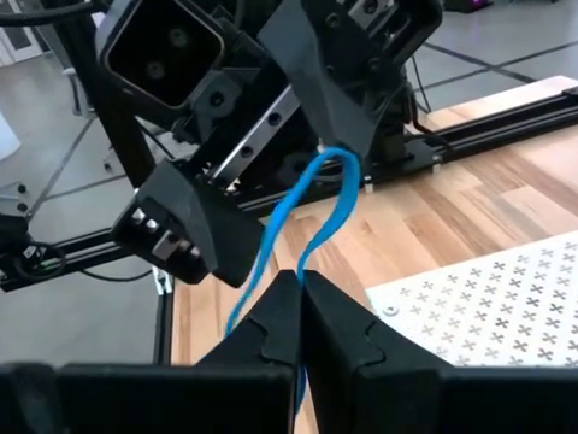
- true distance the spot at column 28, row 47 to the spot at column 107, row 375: 664 centimeters
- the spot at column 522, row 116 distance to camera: 67 centimeters
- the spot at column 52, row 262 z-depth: 60 centimeters
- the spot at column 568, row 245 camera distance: 27 centimeters
